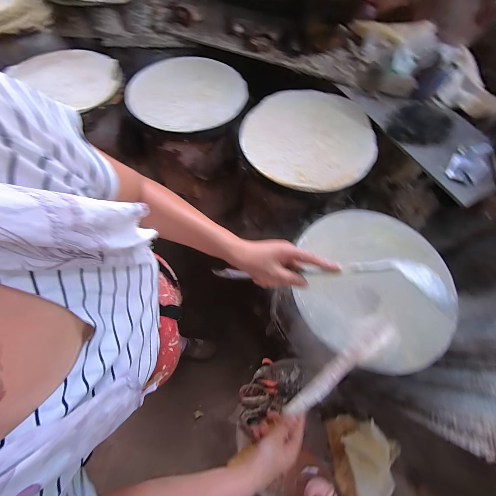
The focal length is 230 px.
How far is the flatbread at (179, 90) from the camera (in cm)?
74.2
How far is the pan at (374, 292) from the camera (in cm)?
51.0
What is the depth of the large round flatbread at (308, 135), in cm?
65.2
